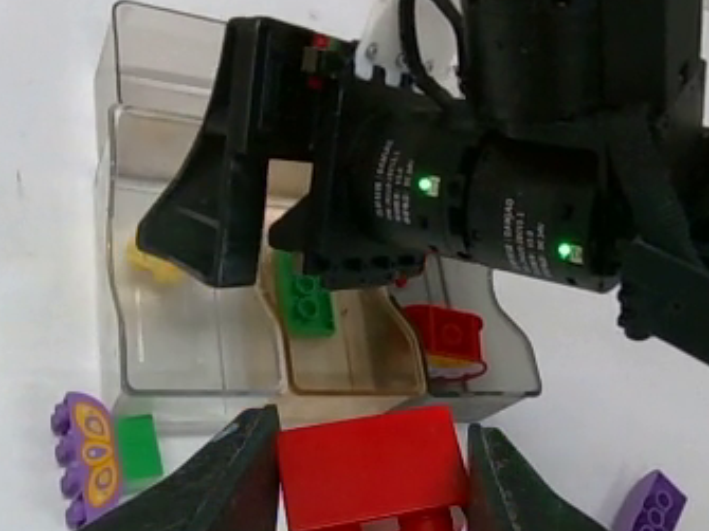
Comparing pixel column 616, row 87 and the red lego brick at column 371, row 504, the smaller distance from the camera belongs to the red lego brick at column 371, row 504.
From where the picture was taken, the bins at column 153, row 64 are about 21 inches away.
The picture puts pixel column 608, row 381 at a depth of 24 inches.
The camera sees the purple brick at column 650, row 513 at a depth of 21 inches.
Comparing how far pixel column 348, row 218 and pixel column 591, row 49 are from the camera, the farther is pixel column 348, row 218.
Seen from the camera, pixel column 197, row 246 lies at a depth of 14 inches.
